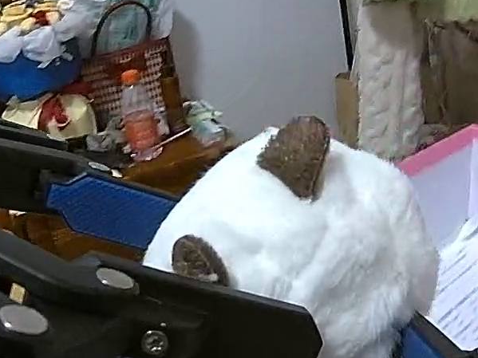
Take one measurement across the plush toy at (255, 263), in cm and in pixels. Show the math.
Physical size: about 5.6 cm
Edge pixels: (168, 216), (396, 339)
Size in the image = sqrt((396 - 168)^2 + (339 - 216)^2) = 259 px
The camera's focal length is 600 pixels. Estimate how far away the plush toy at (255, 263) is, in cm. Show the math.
Depth = focal length * physical size / size in the image = 600 * 5.6 / 259 = 13.0 cm
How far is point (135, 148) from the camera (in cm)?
113.0
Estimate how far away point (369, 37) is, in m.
0.999
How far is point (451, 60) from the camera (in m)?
1.483
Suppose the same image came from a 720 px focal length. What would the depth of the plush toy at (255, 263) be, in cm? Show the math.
Depth = focal length * physical size / size in the image = 720 * 5.6 / 259 = 15.6 cm
